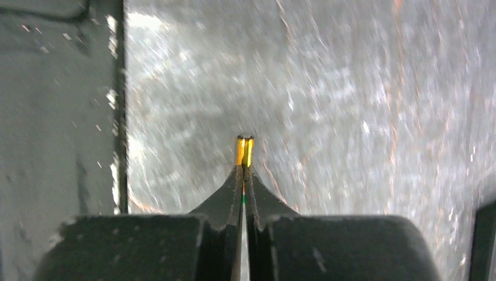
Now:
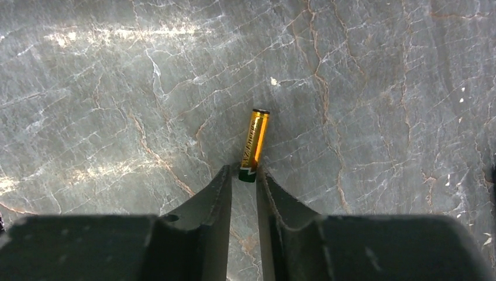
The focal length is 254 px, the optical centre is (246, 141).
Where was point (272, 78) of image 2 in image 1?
[364, 122]
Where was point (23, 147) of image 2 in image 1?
[165, 150]
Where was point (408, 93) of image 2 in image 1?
[443, 146]
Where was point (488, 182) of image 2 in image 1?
[472, 218]
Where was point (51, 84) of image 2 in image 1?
[205, 99]
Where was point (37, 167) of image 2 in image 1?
[170, 170]
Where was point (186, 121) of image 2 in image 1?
[298, 146]
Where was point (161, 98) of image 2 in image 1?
[286, 125]
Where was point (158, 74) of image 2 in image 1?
[289, 105]
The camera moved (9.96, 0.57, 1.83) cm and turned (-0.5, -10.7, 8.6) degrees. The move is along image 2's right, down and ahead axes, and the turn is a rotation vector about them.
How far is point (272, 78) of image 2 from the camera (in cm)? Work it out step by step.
In image 1: (364, 122)
Lens distortion: small
Without the rotation = (364, 122) rotated by (0.5, 10.7, -8.6) degrees = (423, 94)
Shift in x = 423 - 272 = 151 px
Pixels from centre = 423 - 246 = 177 px
Depth = (focal length * move right - pixels from centre * move ahead) / shift = (254 * 9.96 - 177 * 1.83) / 151 = (2529.84 - 323.91) / 151 = 2205.93 / 151 = 14.6 cm
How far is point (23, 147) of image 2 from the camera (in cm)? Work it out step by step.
In image 1: (165, 150)
Lens distortion: small
Without the rotation = (165, 150) rotated by (0.5, 10.7, -8.6) degrees = (217, 156)
Shift in x = 217 - 23 = 194 px
Pixels from centre = 217 - 246 = -29 px
Depth = (focal length * move right - pixels from centre * move ahead) / shift = (254 * 9.96 - (-29) * 1.83) / 194 = (2529.84 - (-53.07)) / 194 = 2582.91 / 194 = 13.3 cm
